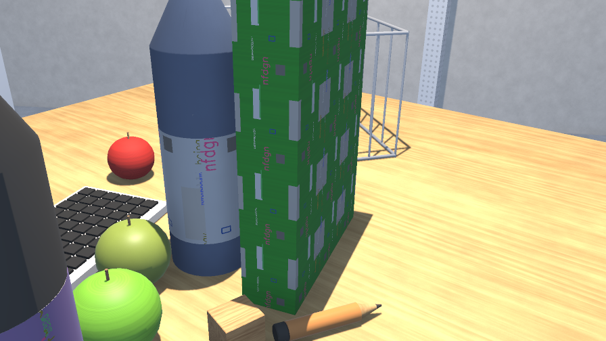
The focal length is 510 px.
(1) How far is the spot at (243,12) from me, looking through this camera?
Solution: About 0.380 metres.
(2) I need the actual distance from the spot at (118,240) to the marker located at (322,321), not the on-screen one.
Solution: About 0.205 metres.
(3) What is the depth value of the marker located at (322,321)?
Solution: About 0.454 metres.
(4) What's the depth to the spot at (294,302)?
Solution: About 0.475 metres.
